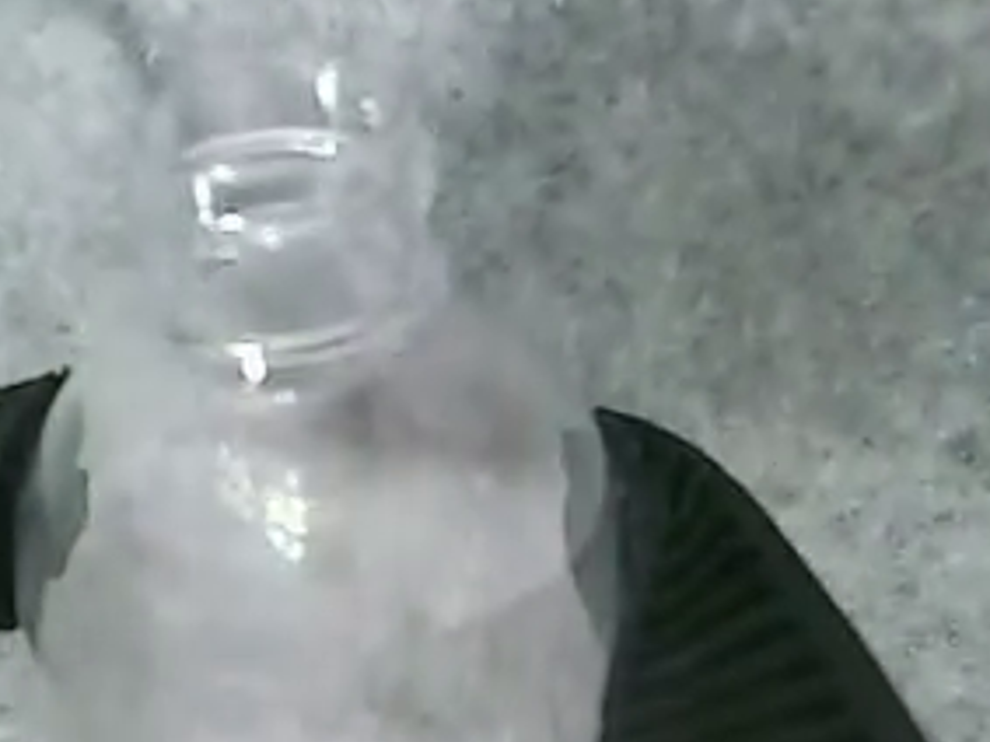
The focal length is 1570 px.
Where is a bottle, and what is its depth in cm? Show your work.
Pixel: (316, 547)
Endpoints: (22, 544), (610, 544)
Size in pixels = 610 - 22 = 588 px
Physical size ≈ 4.4 cm
Distance from the camera = focal length * physical size / size in pixels = 1570 * 4.4 / 588 = 11.7 cm
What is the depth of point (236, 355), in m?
0.12
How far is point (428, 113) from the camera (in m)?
0.14
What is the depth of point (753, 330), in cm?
14.9
